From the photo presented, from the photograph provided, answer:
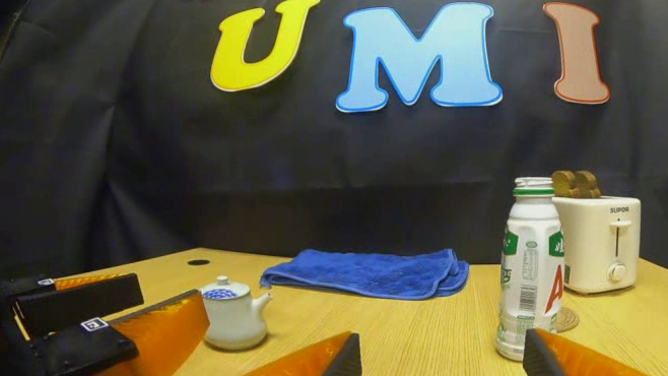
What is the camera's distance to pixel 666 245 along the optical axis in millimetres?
441

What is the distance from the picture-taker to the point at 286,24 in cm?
76.5

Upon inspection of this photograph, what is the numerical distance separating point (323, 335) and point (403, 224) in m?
0.37

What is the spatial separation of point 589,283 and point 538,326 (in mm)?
228

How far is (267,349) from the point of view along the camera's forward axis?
0.32 meters

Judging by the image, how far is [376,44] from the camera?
2.212ft

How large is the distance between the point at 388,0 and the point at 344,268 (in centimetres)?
70.0

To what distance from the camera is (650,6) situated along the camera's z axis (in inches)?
17.06

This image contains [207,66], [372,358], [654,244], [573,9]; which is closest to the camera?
[372,358]

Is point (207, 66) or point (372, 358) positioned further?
point (207, 66)

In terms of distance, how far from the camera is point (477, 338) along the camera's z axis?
0.30 m

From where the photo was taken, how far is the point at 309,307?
1.481 feet

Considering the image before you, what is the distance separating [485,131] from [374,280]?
1.322ft

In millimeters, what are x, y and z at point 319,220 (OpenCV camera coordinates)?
(-35, 81, 734)

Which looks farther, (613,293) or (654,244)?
(654,244)

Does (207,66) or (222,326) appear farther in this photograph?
(207,66)

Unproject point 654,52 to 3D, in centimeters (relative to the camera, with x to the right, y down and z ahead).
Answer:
(75.3, -42.2, 44.6)

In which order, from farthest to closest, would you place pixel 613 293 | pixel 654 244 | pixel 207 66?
pixel 207 66 → pixel 654 244 → pixel 613 293

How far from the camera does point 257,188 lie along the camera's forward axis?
78.2 centimetres

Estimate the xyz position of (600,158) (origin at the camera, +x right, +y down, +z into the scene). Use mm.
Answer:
(564, -82, 525)

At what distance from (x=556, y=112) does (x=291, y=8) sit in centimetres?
74.1

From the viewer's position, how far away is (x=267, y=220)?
0.78 m

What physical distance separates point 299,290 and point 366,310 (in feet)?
0.48
